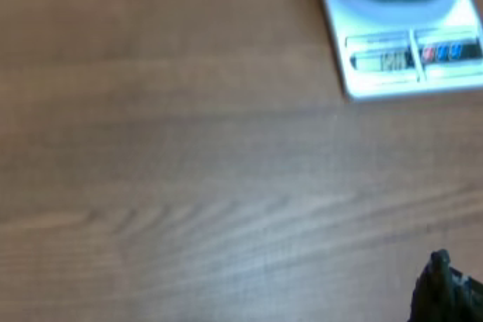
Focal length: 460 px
Give the along-axis distance from the fingertip plane to the scale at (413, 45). Tell me briefly.
Answer:
385 mm or so.
lateral offset of the scale from the gripper fingers? Tell me briefly.
Answer:
Roughly 215 mm to the right.
